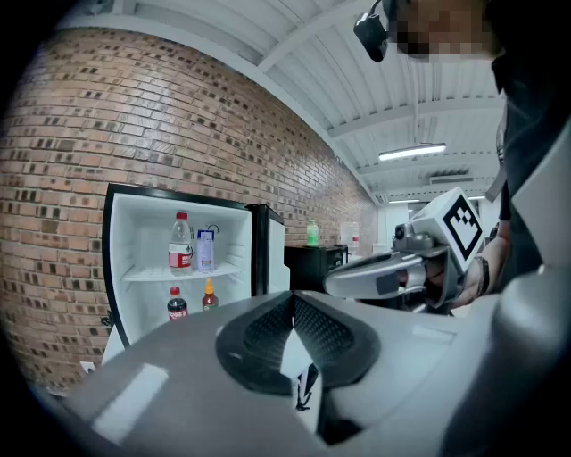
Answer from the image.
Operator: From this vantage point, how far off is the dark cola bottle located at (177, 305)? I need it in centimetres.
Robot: The distance from the camera to the dark cola bottle located at (177, 305) is 28.9 centimetres.
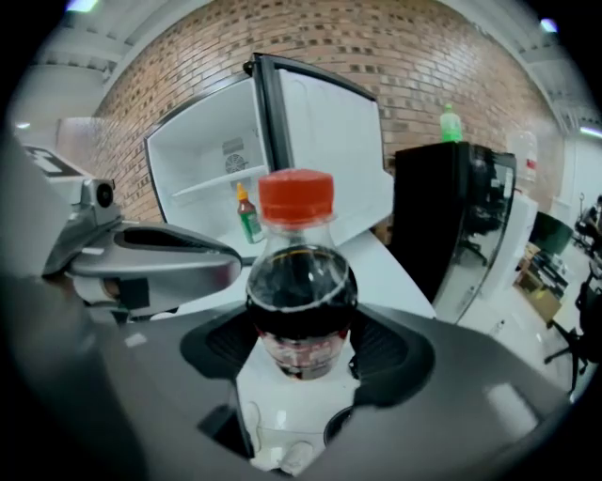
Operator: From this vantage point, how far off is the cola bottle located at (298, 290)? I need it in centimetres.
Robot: The distance from the camera to the cola bottle located at (298, 290) is 5.7 centimetres.
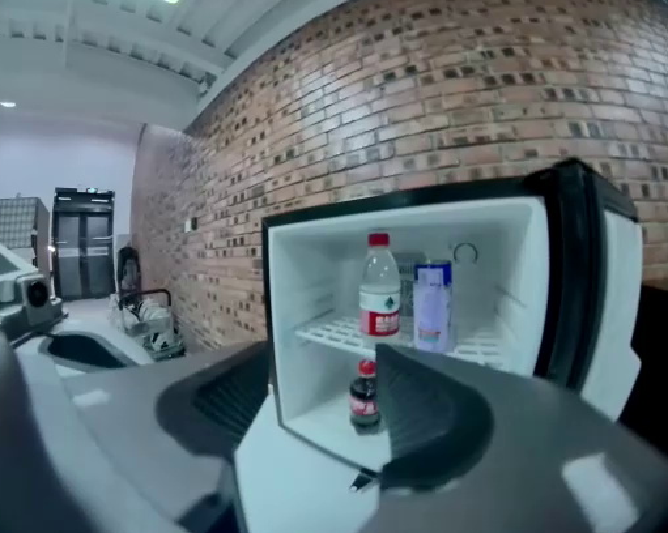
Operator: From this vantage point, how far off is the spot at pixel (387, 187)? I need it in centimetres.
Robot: The distance from the camera to the spot at pixel (387, 187) is 58.5 centimetres.
